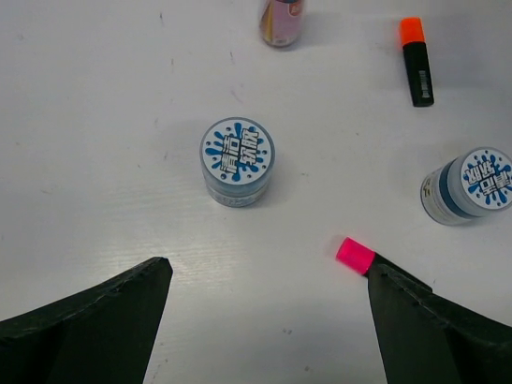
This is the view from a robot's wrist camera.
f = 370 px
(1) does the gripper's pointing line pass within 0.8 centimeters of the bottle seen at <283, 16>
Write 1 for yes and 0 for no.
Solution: 0
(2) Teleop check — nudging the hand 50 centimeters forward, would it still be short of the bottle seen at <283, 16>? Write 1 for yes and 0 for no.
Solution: 0
